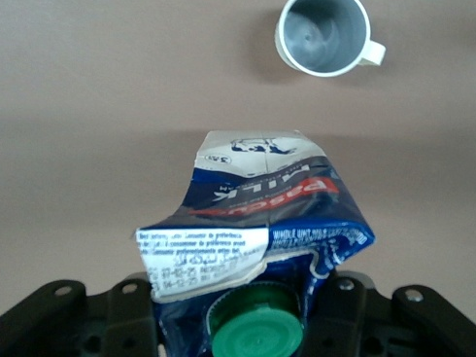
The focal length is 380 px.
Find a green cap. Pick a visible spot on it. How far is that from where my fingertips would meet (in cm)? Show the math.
Where the fingertips would meet: at (259, 270), depth ≈ 16.4 cm
Green cap: at (255, 340), depth ≈ 11.2 cm
Ahead = object depth - fingertip depth = 11.2 - 16.4 = -5.2 cm
Right of the fingertips ≈ 0.2 cm
Down from the fingertips ≈ 0.2 cm
Total distance = √(ahead² + right² + down²) = √((-5.2)² + 0.2² + 0.2²) = 5.2 cm
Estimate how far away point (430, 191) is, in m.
0.477
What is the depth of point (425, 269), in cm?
49.7
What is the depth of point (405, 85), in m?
0.449
